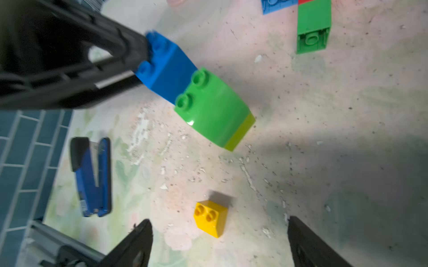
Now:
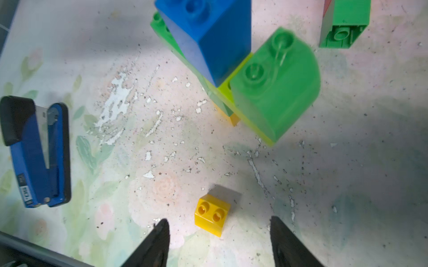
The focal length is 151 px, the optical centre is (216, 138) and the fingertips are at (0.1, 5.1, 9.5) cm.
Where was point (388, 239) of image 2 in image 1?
[393, 239]
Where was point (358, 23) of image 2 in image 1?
[321, 27]
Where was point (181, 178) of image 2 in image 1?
[187, 188]
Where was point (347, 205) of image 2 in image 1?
[341, 203]
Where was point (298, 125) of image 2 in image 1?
[283, 128]
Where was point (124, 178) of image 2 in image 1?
[146, 190]
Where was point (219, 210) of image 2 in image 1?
[211, 212]
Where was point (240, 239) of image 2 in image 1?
[238, 242]
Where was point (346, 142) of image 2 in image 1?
[333, 138]
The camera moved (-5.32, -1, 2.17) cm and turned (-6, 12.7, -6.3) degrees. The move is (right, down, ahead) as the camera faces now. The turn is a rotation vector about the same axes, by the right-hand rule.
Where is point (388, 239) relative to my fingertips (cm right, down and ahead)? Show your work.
Match in image 1: (393, 239)
Lens distortion: small
Corrected for the turn = (393, 239) rotated by (6, -12.7, 6.3) degrees = (314, 215)
Parallax in x = 314 - 388 = -74 px
Pixels from centre = 314 - 216 = 98 px
Depth = (focal length * move right - pixels from centre * move ahead) / parallax = (151 * (-5.32) - 98 * 2.17) / (-74) = (-803.32 - 212.66) / (-74) = -1015.98 / (-74) = 13.7 cm
Right of the camera ≈ 15.8 cm
Down from the camera ≈ 8.6 cm
From the fingertips = (right, down, depth) - fingertips = (15.8, 8.6, 13.7) - (0.1, 5.1, 9.5) = (15.7, 3.5, 4.2) cm
Between the fingers? no
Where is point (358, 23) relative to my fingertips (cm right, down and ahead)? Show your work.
Match in image 1: (321, 27)
Lens distortion: small
Corrected for the turn = (321, 27) rotated by (6, -12.7, 6.3) degrees = (294, 28)
Parallax in x = 294 - 358 = -64 px
Pixels from centre = 294 - 216 = 78 px
Depth = (focal length * move right - pixels from centre * move ahead) / parallax = (151 * (-5.32) - 78 * 2.17) / (-64) = (-803.32 - 169.26) / (-64) = -972.58 / (-64) = 15.2 cm
Right of the camera ≈ 14.4 cm
Down from the camera ≈ -10.8 cm
From the fingertips = (right, down, depth) - fingertips = (14.4, -10.8, 15.2) - (0.1, 5.1, 9.5) = (14.3, -15.9, 5.7) cm
Between the fingers? no
